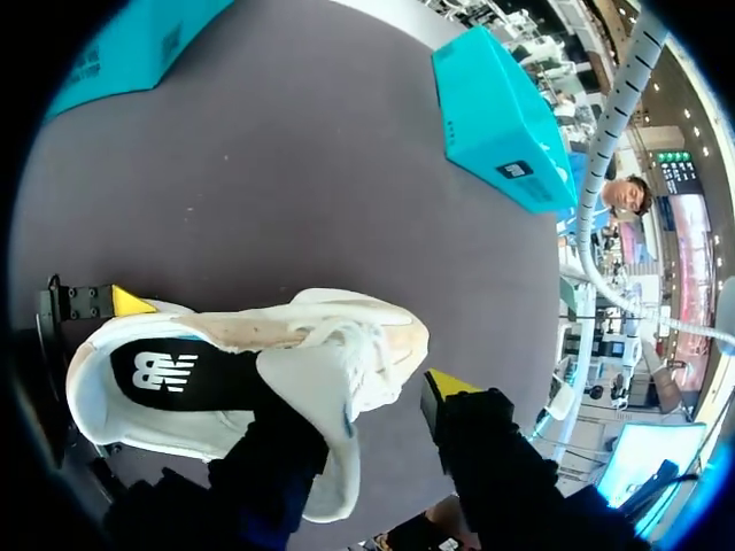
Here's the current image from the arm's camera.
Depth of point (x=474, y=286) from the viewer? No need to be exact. 36 cm
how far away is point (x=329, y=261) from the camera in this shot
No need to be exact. 22 cm
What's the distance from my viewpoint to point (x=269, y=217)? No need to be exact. 19 cm
